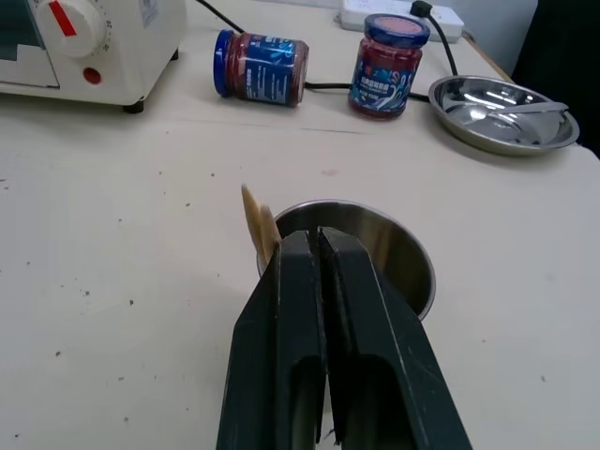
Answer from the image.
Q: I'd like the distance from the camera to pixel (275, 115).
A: approx. 15.2 in
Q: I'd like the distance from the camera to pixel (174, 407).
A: approx. 6.9 in
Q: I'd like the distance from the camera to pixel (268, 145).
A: approx. 13.7 in
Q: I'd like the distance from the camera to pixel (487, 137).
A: approx. 13.7 in
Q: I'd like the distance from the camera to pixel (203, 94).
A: approx. 15.8 in
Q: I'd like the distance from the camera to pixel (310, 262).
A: approx. 2.9 in
